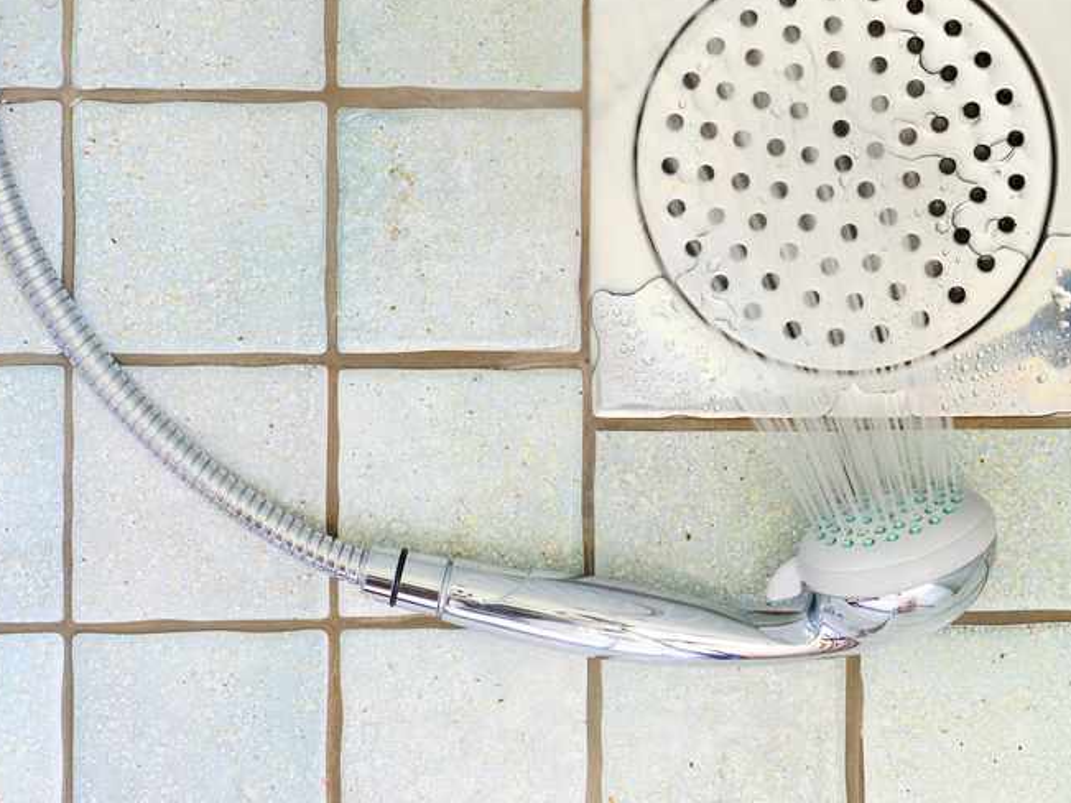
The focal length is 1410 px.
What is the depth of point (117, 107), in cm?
54.6
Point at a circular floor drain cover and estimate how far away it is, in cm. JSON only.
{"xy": [846, 160], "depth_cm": 54.6}
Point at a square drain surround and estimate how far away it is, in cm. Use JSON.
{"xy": [843, 163], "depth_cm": 54.6}
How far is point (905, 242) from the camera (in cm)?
54.9
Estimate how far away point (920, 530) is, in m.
0.503
